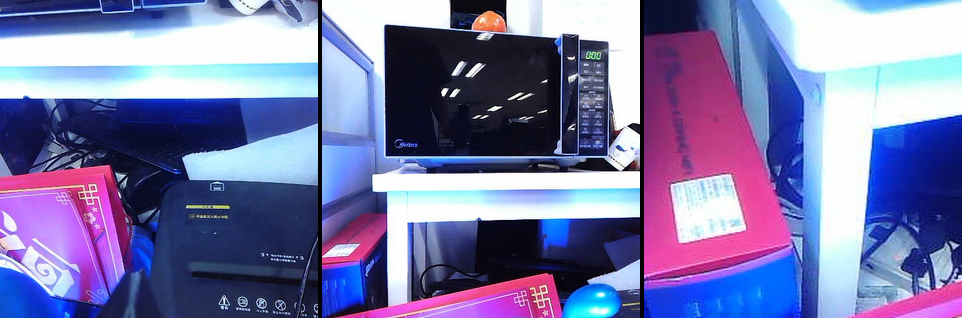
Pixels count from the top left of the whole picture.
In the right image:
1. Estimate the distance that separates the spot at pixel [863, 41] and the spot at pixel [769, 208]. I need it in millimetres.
I'd say 175 millimetres.
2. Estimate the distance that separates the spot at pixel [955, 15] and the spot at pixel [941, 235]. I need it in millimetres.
I'd say 481 millimetres.
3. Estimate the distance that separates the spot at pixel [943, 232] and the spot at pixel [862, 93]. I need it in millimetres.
I'd say 448 millimetres.
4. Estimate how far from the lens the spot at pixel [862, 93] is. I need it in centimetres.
Depth: 37.1 centimetres.
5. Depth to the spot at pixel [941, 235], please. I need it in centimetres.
About 77.3 centimetres from the camera.
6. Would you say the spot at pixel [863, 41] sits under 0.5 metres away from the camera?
yep
